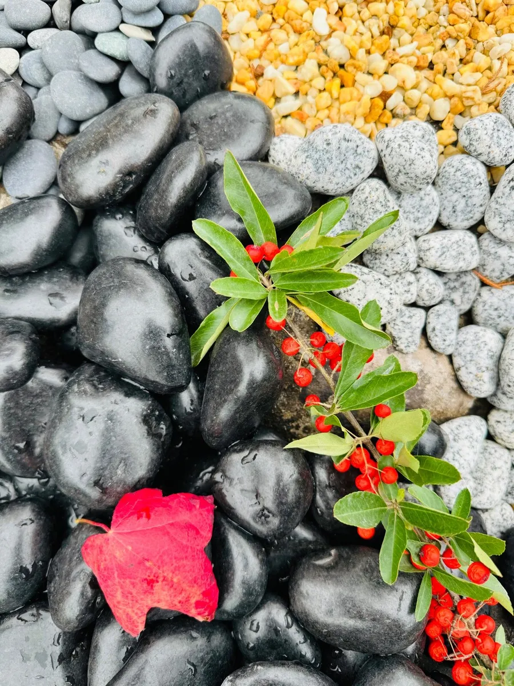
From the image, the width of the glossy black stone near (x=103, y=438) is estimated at 4.8 centimeters.
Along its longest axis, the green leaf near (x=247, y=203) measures 3.3 centimeters.
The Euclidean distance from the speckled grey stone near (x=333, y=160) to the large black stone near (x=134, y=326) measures 10.7 centimeters.
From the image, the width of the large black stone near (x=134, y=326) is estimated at 3.9 centimeters.
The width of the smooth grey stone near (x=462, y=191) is 2.3 centimeters.
